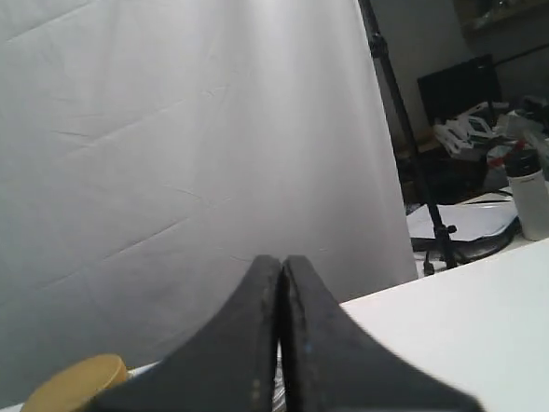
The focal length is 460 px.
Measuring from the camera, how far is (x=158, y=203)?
1.08m

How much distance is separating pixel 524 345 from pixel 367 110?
0.61m

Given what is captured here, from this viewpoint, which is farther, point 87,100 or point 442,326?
point 87,100

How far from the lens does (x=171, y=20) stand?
986 millimetres

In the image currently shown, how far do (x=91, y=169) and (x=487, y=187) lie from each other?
2.42m

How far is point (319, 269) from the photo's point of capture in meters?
1.09

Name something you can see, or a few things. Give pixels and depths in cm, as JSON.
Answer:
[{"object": "yellow jar lid", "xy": [71, 391], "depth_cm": 43.1}]

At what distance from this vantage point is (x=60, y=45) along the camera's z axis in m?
1.01

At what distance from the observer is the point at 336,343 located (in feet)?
0.25

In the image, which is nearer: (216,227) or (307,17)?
(307,17)

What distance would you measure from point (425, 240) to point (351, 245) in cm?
19.4

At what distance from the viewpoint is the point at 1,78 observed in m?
1.04

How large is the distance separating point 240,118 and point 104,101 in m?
0.31

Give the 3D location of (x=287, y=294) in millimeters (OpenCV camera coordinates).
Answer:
(3, 19, 98)

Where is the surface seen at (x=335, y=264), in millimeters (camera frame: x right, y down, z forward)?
(142, 136, 1085)

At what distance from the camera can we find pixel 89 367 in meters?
0.47

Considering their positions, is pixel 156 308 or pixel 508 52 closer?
pixel 156 308

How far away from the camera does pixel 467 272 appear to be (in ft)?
2.27
